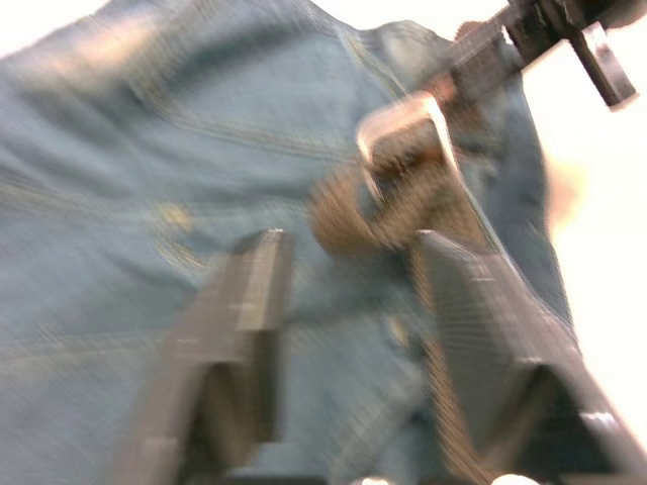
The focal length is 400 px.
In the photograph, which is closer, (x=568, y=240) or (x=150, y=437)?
(x=150, y=437)

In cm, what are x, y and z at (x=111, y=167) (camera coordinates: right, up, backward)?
(-13.0, 4.6, -24.6)

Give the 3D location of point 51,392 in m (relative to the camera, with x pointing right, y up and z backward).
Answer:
(-0.118, -0.066, -0.171)

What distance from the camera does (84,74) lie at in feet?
0.843

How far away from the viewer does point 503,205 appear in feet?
0.721

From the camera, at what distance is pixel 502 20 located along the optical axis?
0.189m

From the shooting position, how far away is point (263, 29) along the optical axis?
311 mm

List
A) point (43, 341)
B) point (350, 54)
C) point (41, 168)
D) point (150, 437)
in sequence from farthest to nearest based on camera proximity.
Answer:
point (350, 54) > point (41, 168) > point (43, 341) > point (150, 437)

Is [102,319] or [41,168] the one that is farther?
[41,168]

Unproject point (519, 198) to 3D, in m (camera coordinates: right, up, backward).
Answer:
(0.110, 0.024, -0.221)

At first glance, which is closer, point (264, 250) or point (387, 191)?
point (264, 250)

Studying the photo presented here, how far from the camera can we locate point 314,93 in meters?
0.287

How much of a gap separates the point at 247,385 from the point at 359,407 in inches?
4.05

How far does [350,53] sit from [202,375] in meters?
0.311

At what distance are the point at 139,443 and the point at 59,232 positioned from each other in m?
0.202

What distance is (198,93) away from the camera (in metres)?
0.278

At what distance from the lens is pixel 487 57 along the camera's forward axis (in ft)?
0.638

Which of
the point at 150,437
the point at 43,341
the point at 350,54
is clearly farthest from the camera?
the point at 350,54

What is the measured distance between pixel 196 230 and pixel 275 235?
0.136 metres

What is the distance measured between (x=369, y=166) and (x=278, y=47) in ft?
0.585

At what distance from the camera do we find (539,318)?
6.6cm

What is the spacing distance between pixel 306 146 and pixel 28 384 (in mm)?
191

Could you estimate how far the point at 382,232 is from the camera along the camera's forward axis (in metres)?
0.185
